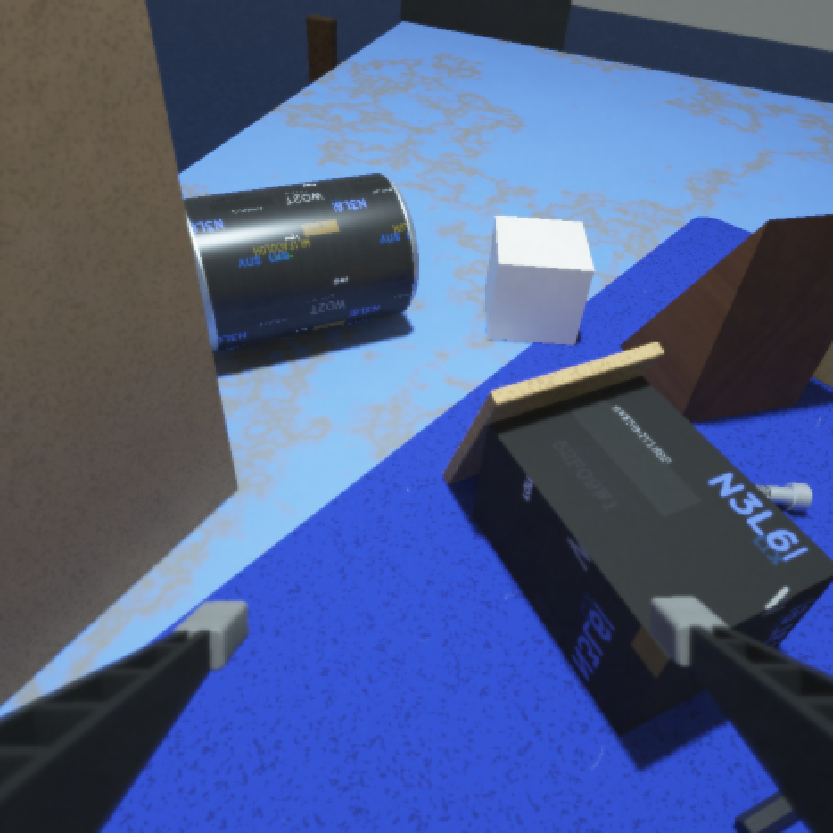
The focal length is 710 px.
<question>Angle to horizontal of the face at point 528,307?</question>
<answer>90 degrees.</answer>
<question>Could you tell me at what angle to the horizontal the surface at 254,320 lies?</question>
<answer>82 degrees.</answer>
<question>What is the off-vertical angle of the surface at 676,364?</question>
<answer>0 degrees.</answer>
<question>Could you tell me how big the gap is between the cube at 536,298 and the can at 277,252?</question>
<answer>40 millimetres.</answer>
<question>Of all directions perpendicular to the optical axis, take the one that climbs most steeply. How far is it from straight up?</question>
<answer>44 degrees.</answer>
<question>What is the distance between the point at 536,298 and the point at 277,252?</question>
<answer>134 millimetres.</answer>
